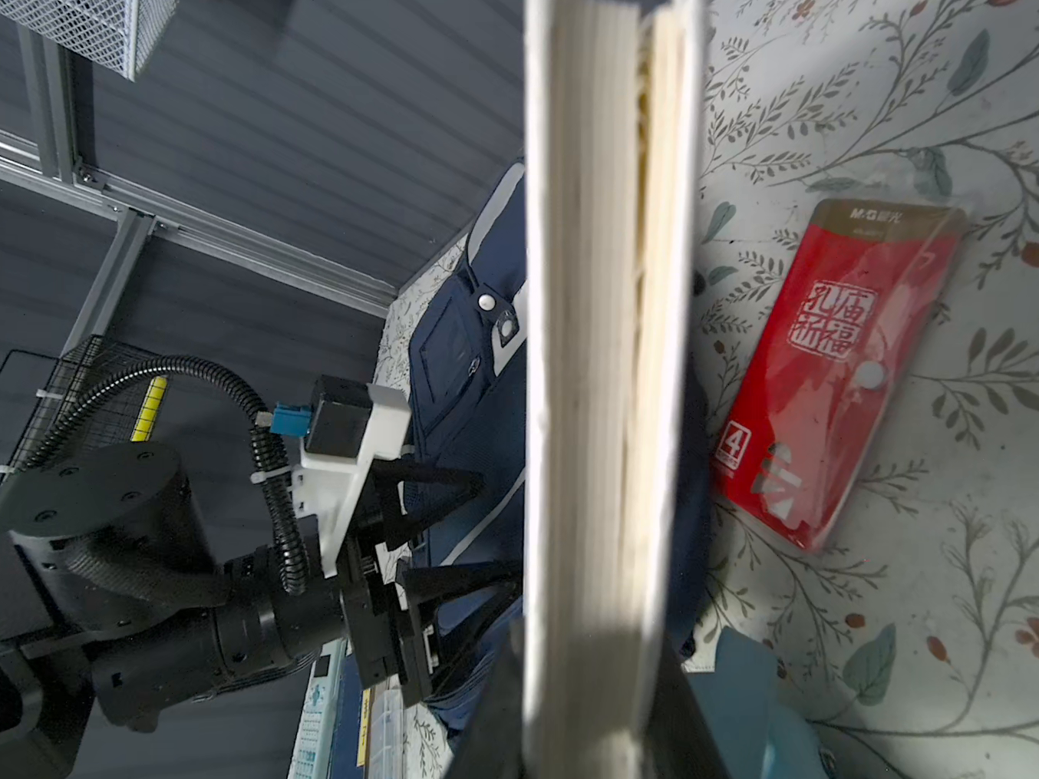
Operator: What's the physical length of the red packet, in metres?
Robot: 0.163 m.
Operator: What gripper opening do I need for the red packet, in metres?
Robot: 0.073 m.
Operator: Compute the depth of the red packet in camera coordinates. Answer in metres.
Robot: 0.253 m.
